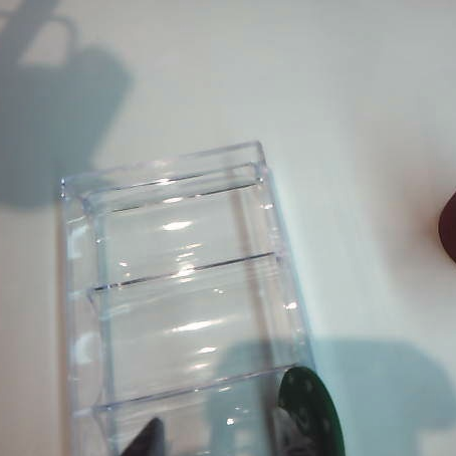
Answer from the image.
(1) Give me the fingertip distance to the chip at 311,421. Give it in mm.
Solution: I estimate 43 mm.
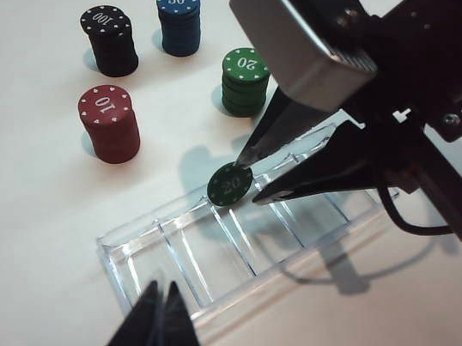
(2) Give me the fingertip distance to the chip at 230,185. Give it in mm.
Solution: I estimate 193 mm.
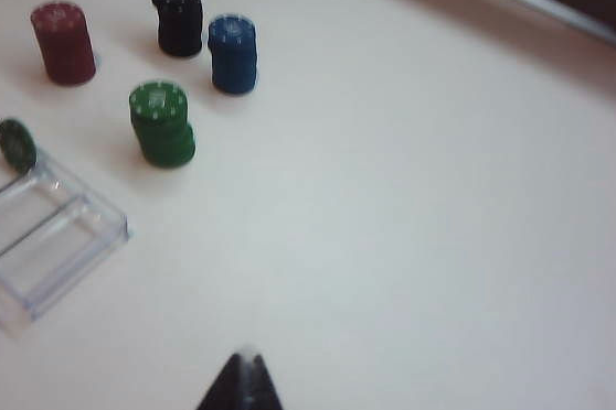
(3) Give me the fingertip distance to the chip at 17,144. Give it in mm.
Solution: I estimate 311 mm.
